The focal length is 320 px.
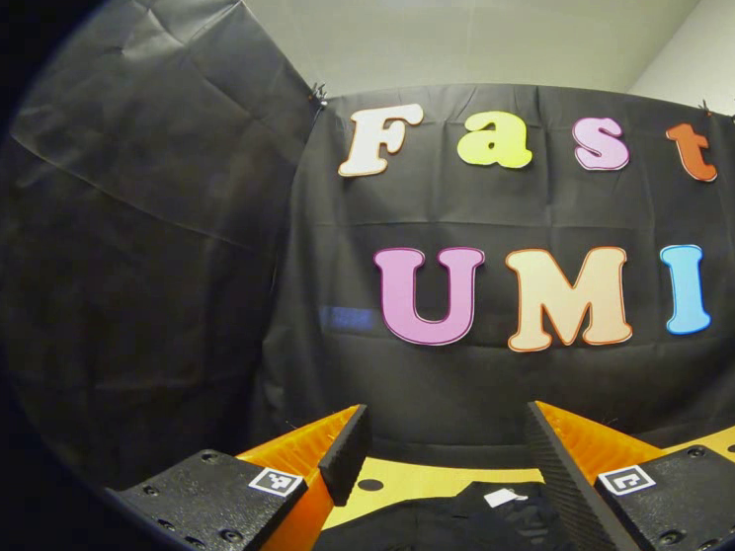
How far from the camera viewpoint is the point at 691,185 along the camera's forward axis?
0.503 meters

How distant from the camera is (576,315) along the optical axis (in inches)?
24.56

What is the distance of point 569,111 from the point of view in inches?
28.29

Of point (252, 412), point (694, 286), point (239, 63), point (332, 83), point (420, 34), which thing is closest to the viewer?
point (694, 286)

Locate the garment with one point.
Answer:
(451,548)

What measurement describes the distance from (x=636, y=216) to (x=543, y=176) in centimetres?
30.0

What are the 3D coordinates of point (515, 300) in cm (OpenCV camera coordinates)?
(35.7, 7.5, 70.3)

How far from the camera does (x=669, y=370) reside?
1.595ft

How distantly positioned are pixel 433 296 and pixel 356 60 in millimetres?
2268

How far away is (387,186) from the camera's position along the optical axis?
0.933 meters

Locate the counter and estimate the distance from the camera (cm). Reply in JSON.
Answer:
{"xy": [412, 482], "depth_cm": 53.3}

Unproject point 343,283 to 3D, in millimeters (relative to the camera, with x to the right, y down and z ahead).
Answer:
(-73, 28, 925)

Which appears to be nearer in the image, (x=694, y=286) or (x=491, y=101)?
(x=694, y=286)

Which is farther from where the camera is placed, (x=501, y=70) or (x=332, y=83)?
(x=332, y=83)

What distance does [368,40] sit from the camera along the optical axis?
1.667 metres

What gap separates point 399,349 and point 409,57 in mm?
2265

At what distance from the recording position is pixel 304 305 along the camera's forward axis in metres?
0.958

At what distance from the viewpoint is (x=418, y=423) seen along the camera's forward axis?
0.747 meters

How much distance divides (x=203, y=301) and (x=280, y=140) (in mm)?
621
